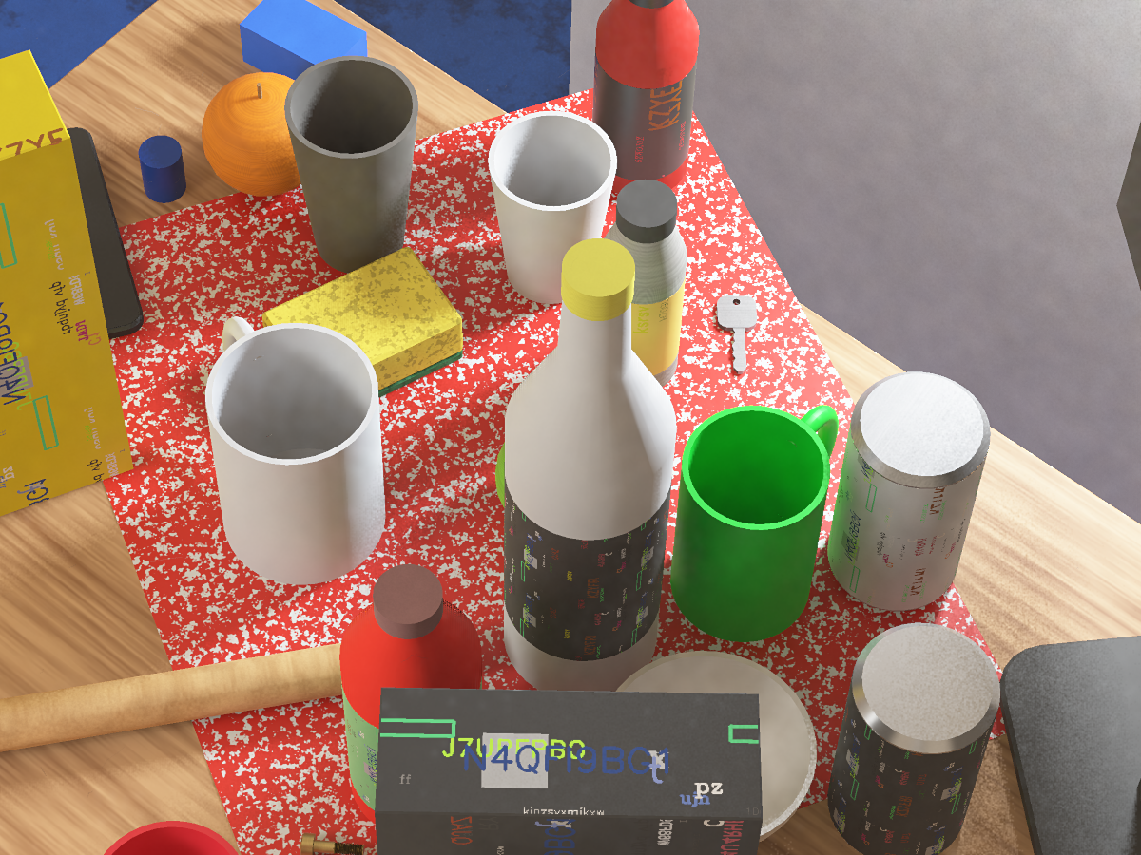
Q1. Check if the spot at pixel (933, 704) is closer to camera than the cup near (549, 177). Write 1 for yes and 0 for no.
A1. 1

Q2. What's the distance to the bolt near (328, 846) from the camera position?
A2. About 135 cm

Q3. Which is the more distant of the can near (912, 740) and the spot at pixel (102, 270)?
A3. The spot at pixel (102, 270)

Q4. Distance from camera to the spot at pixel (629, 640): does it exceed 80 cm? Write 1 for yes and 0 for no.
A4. 1

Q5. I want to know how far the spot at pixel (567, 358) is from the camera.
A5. About 121 cm

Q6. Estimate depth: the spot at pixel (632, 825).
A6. About 115 cm

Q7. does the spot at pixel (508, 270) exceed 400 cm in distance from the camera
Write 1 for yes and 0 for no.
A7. 0

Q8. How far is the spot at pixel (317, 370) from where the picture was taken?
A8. About 142 cm

